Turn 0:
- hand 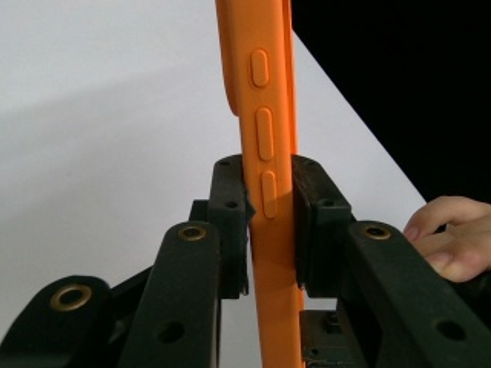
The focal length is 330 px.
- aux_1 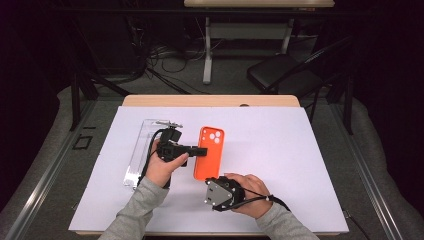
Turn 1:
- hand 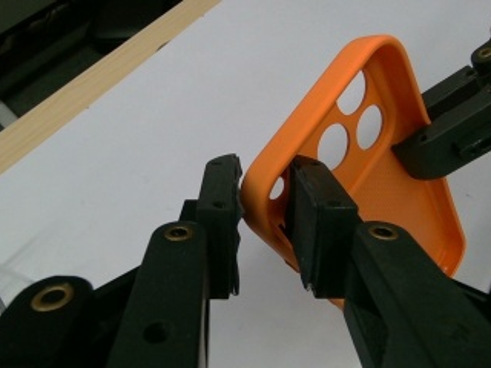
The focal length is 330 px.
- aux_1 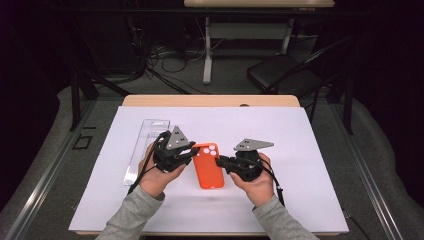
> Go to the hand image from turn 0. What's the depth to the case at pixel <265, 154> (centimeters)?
8.8 cm.
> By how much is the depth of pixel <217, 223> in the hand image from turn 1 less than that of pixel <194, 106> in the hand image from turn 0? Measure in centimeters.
22.9 cm.
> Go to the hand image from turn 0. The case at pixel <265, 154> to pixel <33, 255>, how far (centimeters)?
16.5 cm.
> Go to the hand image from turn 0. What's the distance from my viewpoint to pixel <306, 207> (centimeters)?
8.5 cm.
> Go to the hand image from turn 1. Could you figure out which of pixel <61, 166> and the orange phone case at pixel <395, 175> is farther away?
Pixel <61, 166>.
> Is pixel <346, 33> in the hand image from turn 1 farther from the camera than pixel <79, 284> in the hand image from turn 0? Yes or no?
Yes.
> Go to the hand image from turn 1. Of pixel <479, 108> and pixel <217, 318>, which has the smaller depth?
Pixel <479, 108>.
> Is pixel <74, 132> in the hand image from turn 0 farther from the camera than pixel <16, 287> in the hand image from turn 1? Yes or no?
No.
